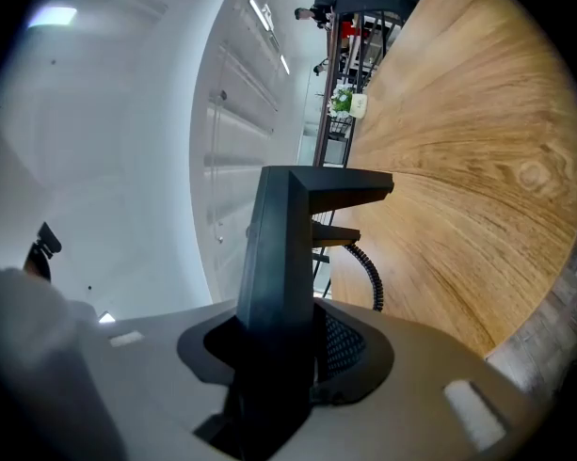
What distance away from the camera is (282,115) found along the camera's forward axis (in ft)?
14.89

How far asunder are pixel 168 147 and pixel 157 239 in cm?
119.4

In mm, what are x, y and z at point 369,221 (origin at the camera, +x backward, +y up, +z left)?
(-386, 27, -239)

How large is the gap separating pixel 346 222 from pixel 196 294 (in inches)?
97.38

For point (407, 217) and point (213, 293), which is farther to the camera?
point (213, 293)

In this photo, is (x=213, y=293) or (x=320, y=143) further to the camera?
(x=213, y=293)

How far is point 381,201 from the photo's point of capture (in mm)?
331

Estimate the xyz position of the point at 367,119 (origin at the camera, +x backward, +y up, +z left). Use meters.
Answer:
(-0.504, 0.507, -0.365)

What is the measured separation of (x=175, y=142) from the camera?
103.7 centimetres

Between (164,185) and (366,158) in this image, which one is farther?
(164,185)

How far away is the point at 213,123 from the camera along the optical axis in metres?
2.39

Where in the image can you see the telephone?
(286, 253)

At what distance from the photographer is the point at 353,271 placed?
419 millimetres

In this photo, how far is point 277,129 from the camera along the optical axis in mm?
4882

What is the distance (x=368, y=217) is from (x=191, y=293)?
2671 mm

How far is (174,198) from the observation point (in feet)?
4.19

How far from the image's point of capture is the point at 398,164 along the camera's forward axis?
26.5cm

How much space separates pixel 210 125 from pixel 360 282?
3691 millimetres
